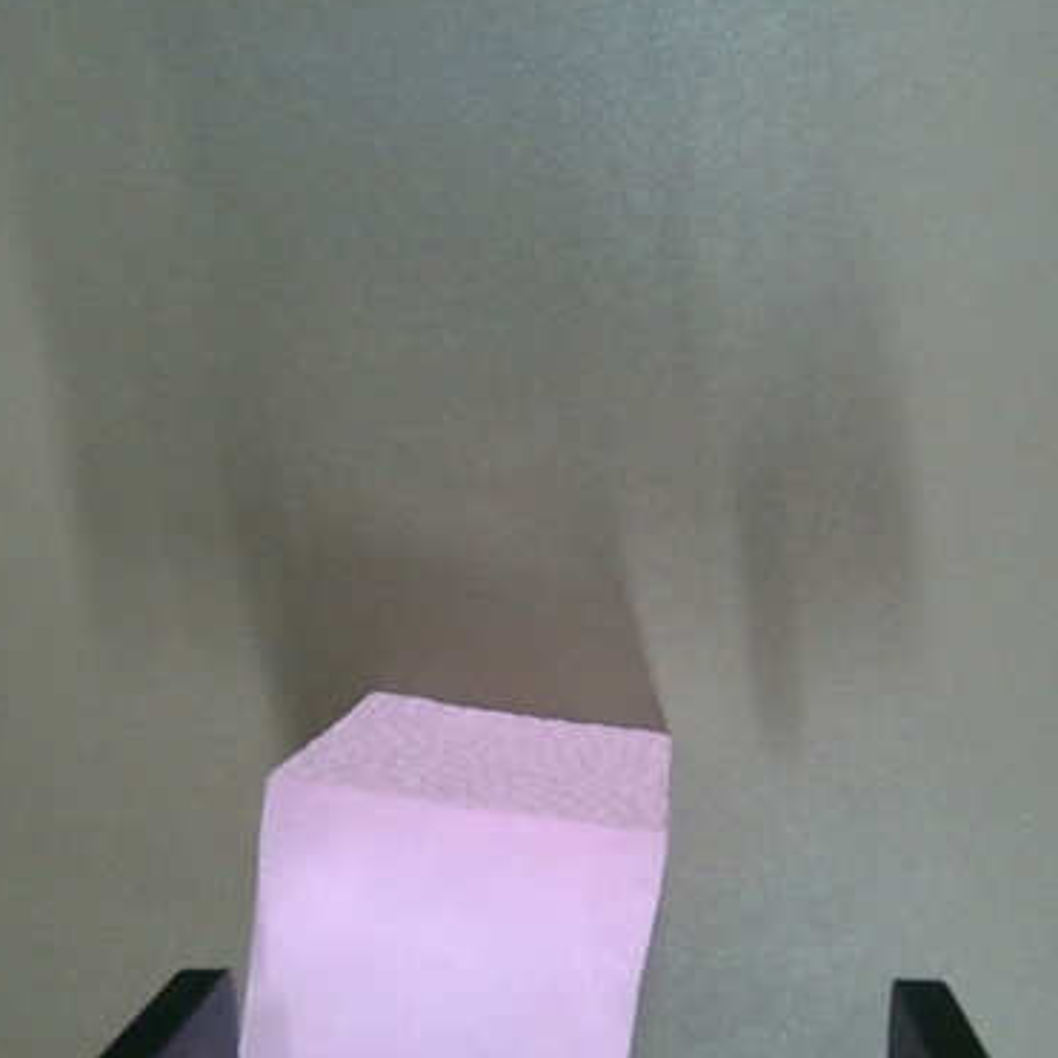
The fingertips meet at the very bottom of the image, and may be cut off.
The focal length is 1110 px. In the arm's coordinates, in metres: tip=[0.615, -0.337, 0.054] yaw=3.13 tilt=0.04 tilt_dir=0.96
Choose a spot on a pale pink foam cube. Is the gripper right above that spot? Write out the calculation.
Pale pink foam cube: pixel (461, 990)
Going straight down, the gripper lands at: (565, 1034)
Gap right in the image ~ -0.015 m
Gap up in the image ~ 0.007 m
Image right, in the arm's axes = (cos(yaw), sin(yaw)) = (cos(3.13), sin(3.13)) = (-1.000, 0.012)
Image up, in the arm's axes = (-sin(yaw), cos(yaw)) = (-0.012, -1.000)
Move = gap right * image right + gap up * image up = -0.015 * (-1.000, 0.012) + 0.007 * (-0.012, -1.000) = (0.015, -0.007) m
New position = tip + move = (0.615, -0.337) + (0.015, -0.007) = (0.630, -0.344) m
Distance to move = sqrt(0.015**2 + (-0.007)**2) = 0.017 m
Lined up (within 0.02 m)? 0.017 < 0.02, so yes
